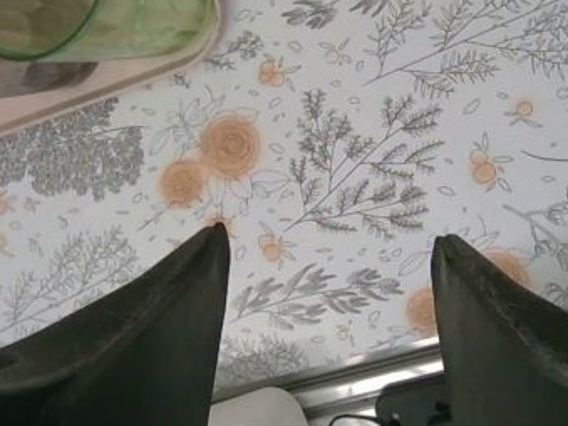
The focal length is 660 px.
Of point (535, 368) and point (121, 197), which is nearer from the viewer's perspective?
point (535, 368)

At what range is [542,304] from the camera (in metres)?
0.099

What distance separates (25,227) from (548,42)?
36.2 cm

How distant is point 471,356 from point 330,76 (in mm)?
304

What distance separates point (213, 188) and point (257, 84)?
0.236 feet

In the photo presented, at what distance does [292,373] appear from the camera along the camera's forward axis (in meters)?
0.429

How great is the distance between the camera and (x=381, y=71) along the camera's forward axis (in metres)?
0.381

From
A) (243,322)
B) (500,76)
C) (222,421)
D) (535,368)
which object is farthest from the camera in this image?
(243,322)

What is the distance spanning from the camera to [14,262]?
47.9cm

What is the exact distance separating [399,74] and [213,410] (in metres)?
0.234

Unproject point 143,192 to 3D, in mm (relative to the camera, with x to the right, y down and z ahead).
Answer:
(-91, -14, 440)

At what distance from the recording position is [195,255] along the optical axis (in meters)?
0.126

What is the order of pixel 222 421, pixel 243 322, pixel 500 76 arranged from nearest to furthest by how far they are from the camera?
pixel 500 76
pixel 222 421
pixel 243 322

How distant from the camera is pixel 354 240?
15.84 inches

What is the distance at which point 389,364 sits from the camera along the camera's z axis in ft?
1.341

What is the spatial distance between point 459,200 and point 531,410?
316 millimetres

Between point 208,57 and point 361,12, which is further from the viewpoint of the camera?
point 208,57

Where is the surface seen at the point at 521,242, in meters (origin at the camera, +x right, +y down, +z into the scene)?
(0.137, 0.017, 0.373)

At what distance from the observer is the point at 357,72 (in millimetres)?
386

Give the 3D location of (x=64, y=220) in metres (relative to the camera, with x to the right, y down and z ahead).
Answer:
(-0.148, 0.004, 0.461)

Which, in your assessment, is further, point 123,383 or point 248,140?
point 248,140

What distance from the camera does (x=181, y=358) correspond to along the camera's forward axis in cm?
11.0

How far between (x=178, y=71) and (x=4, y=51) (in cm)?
13.1
